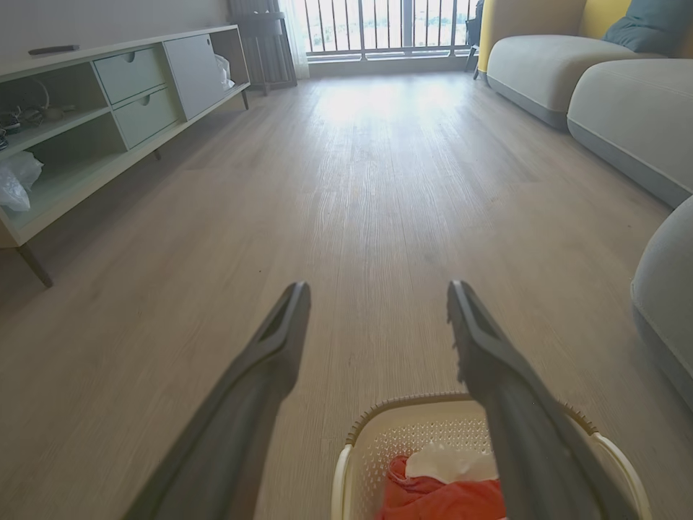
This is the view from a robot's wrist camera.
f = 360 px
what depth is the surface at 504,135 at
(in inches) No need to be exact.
61
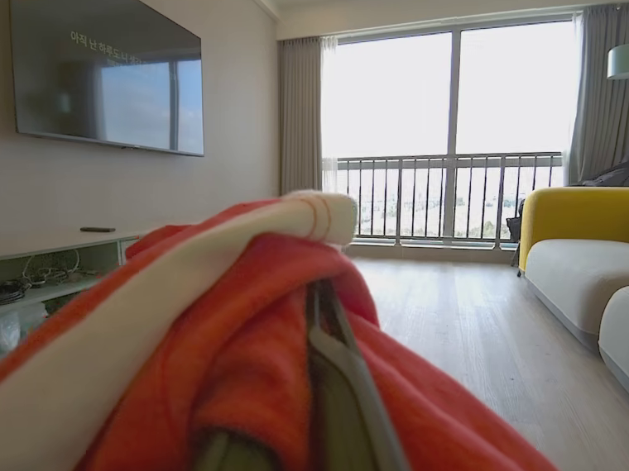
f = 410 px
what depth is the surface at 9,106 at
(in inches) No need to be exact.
52
